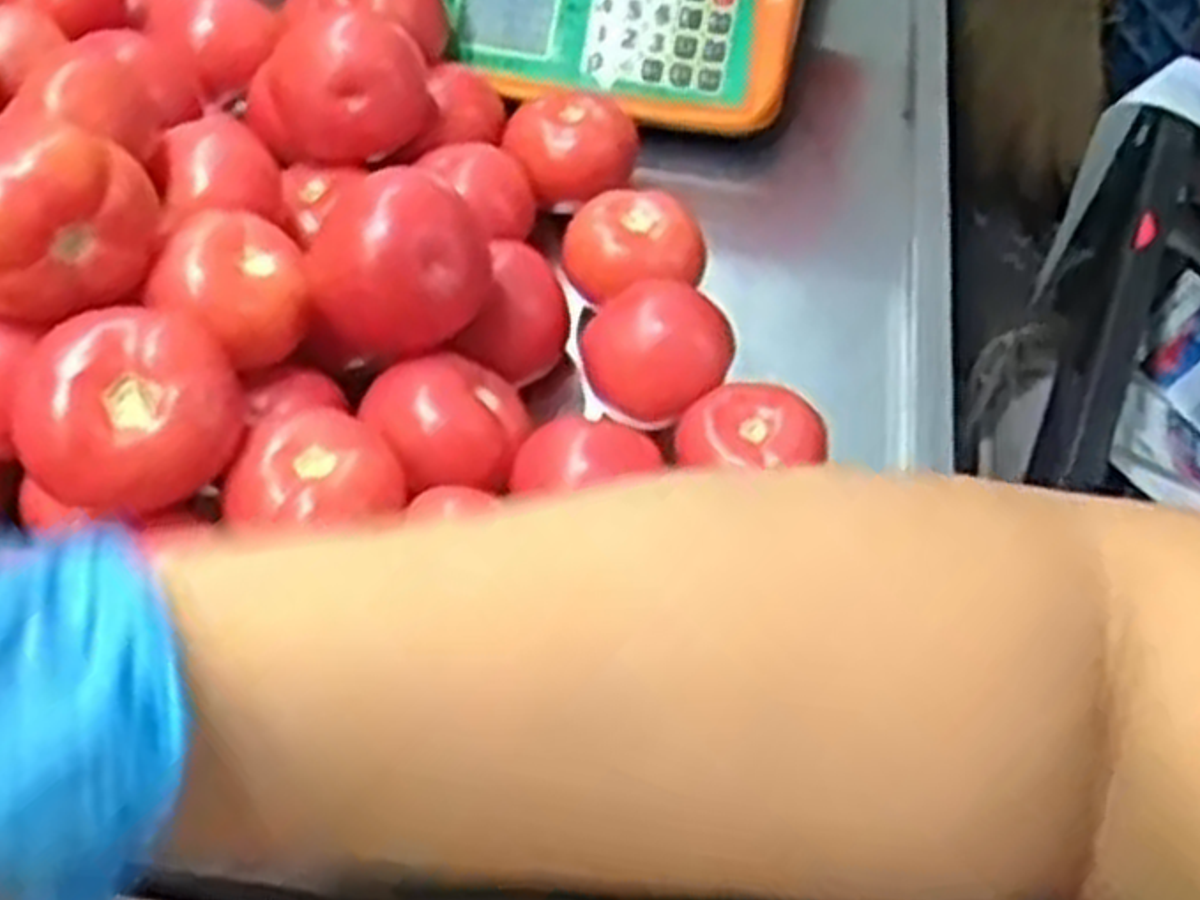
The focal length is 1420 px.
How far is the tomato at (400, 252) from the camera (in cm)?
63.0
